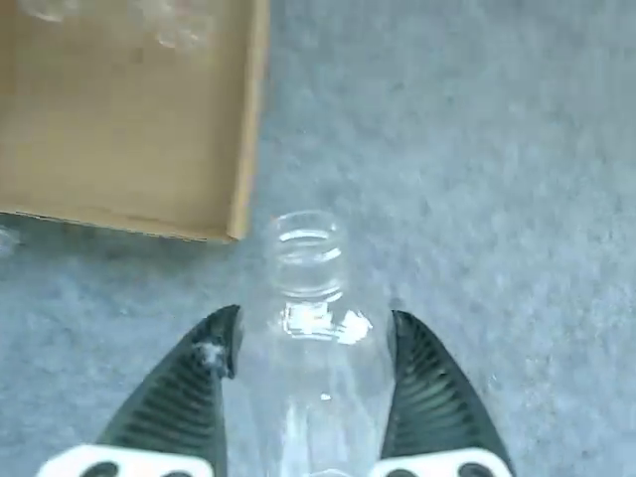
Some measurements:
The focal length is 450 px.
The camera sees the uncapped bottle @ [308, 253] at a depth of 10.1 inches.
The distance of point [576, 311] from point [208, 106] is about 10.2 inches.
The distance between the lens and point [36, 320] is 10.0 inches.
